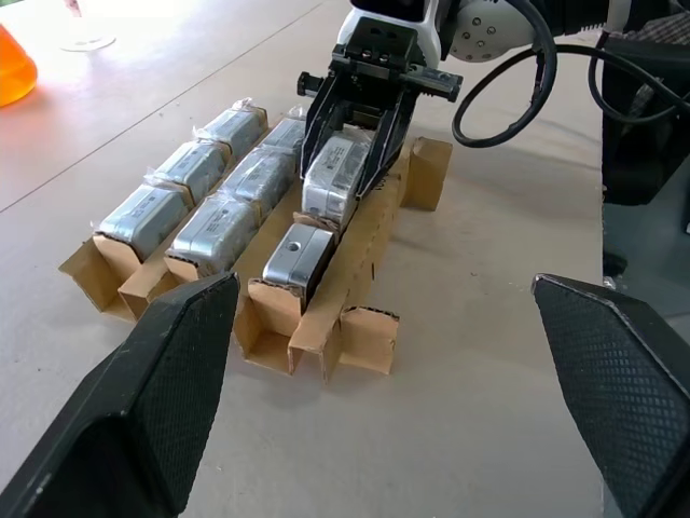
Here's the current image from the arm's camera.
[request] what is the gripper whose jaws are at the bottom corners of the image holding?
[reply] Nothing, its jaws are open and empty.
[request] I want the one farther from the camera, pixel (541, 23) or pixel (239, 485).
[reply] pixel (541, 23)
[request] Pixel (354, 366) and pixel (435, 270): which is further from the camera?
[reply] pixel (435, 270)
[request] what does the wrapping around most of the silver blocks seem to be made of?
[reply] It seems to be clear plastic film.
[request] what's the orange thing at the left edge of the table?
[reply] It looks like a rounded, shiny orange object, only partly in view.
